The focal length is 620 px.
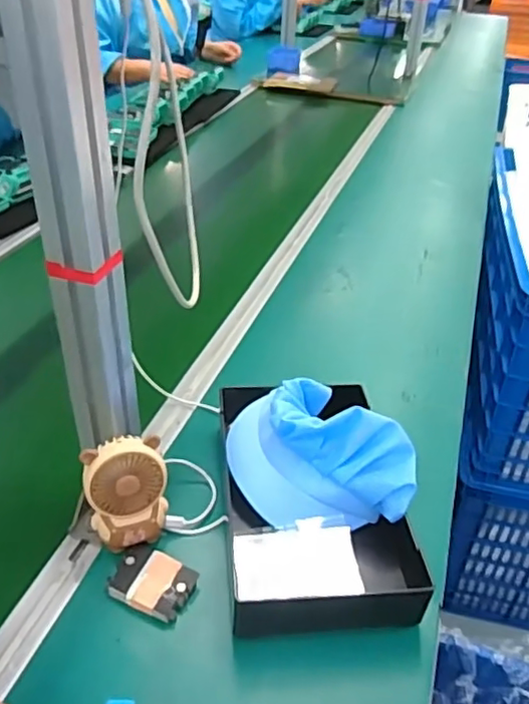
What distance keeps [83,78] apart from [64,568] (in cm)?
41.9

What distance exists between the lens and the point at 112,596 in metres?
0.54

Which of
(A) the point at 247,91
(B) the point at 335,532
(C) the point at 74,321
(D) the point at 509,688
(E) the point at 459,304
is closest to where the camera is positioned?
(C) the point at 74,321

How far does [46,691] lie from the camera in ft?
1.57

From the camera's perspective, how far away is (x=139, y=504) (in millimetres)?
553

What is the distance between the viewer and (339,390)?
0.73m

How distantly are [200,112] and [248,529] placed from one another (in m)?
1.65

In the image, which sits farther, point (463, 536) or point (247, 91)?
point (247, 91)

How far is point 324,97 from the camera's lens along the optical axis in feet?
7.24

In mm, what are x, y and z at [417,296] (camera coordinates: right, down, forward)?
(254, -93, 1023)

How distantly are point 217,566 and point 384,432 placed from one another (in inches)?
7.98

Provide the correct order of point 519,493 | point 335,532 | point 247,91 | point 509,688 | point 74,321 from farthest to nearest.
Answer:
point 247,91
point 519,493
point 509,688
point 335,532
point 74,321

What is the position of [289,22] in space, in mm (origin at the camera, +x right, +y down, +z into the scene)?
(100, -1316, 2437)

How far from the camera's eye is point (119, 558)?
571 mm

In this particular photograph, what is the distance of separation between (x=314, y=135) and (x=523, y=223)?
803mm

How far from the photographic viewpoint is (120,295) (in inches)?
20.20

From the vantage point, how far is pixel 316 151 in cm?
229.8

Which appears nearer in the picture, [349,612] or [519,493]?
[349,612]

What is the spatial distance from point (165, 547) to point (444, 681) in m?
0.37

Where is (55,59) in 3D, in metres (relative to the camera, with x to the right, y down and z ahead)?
(-0.129, -0.181, 0.379)

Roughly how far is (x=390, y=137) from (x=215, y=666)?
197.6 centimetres

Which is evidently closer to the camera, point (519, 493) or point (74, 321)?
point (74, 321)

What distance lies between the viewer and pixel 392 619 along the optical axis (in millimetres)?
537
